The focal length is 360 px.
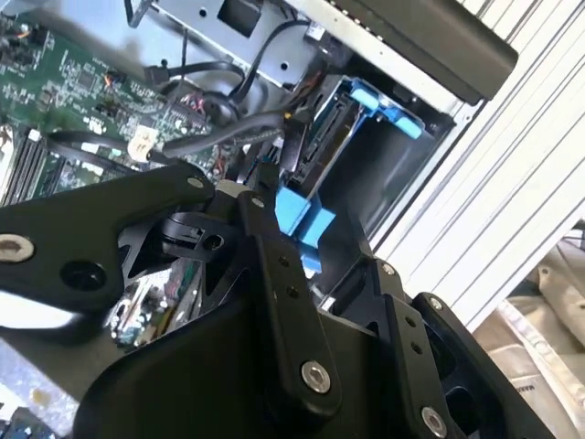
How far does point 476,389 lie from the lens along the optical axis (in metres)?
0.09

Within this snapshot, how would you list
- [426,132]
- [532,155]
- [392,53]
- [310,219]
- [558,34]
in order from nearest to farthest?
[392,53] < [426,132] < [310,219] < [558,34] < [532,155]

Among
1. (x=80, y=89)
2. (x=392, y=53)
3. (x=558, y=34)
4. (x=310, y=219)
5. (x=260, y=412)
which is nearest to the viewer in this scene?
(x=260, y=412)

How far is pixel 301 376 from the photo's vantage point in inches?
2.45

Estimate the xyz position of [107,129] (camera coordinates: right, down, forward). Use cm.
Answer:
(-16.7, -8.1, 32.7)

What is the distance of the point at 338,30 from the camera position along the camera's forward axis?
177 mm

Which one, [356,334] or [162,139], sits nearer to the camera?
[356,334]

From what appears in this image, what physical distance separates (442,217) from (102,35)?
0.38 metres

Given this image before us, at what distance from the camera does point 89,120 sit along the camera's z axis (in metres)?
0.32

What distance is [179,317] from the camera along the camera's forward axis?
335 mm

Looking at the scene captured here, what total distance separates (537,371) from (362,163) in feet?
1.67

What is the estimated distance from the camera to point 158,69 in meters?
0.28

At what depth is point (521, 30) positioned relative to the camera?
0.34 metres

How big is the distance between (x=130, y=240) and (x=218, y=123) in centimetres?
26.6

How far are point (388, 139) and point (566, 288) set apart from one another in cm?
67.0

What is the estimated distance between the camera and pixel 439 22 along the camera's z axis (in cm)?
17.9

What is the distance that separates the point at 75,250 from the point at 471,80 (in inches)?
7.83

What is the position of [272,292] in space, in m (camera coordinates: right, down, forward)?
(-0.004, 0.016, 0.078)

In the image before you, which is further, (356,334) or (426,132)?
(426,132)

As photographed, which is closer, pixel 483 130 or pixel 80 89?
pixel 80 89

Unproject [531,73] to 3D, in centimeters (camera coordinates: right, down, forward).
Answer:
(23.6, -14.3, 35.2)

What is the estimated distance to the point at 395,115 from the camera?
216mm

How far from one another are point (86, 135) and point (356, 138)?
0.735ft
